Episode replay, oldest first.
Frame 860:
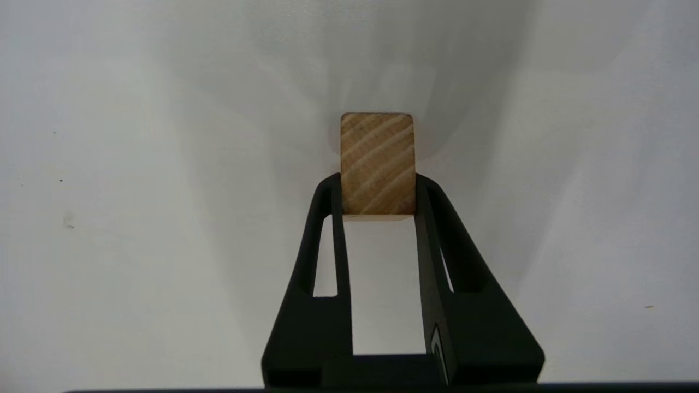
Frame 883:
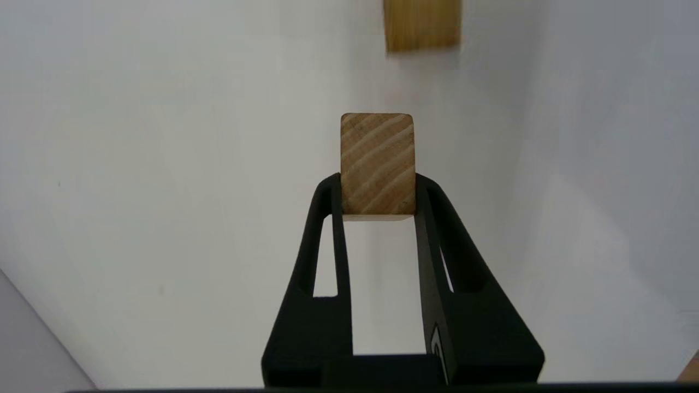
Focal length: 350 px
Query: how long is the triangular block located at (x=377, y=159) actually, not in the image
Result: 0.04 m.
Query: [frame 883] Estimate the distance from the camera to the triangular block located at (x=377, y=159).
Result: 0.12 m.
